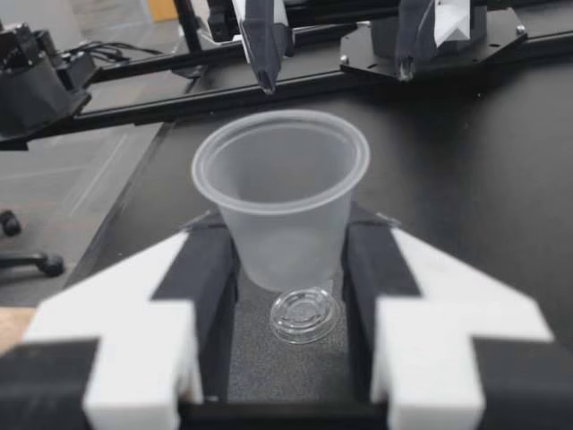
<question>Would you say the table at (285, 374) is behind the spot at (515, 227), depth-wise, from the camera's view?
[A] No
[B] Yes</question>
<answer>[A] No</answer>
<question>Please tell me the depth of the spot at (254, 360) as seen from the camera.
[A] 964 mm
[B] 210 mm
[C] 349 mm
[D] 580 mm</question>
<answer>[C] 349 mm</answer>
<question>If you measured from the camera, how much farther would the spot at (112, 141) be than the spot at (301, 322)?
[A] 12069 mm
[B] 5714 mm
[C] 2705 mm
[D] 1281 mm</question>
<answer>[C] 2705 mm</answer>
<question>What is the depth value of the spot at (462, 133)?
[A] 1089 mm
[B] 522 mm
[C] 120 mm
[D] 250 mm</question>
<answer>[B] 522 mm</answer>
<question>Quick one: depth of the spot at (64, 167)?
[A] 2929 mm
[B] 5383 mm
[C] 9893 mm</question>
<answer>[A] 2929 mm</answer>
<question>Compute the depth of the spot at (43, 241) in camera coordinates.
[A] 3843 mm
[B] 2366 mm</question>
<answer>[B] 2366 mm</answer>
